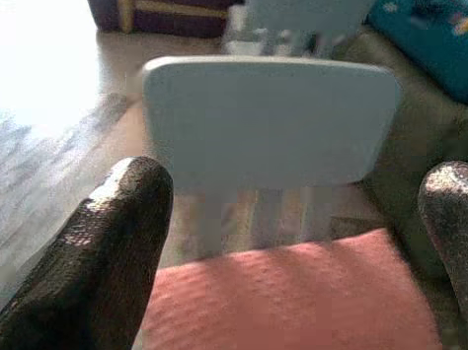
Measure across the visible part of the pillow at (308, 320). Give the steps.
Real span ≈ 42.5 cm
Opposite edges: (144, 349), (428, 300)
Span in the image = √((428 - 144)² + (349 - 300)²) = 288 px
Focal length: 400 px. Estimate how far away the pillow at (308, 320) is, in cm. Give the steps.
Depth = focal length · real span / span in the image = 400 · 42.5 / 288 = 59.0 cm
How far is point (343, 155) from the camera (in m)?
0.623
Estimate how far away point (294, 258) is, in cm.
61.9
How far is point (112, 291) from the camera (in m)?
0.068
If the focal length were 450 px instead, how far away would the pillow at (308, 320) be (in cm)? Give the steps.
Depth = focal length · real span / span in the image = 450 · 42.5 / 288 = 66.4 cm
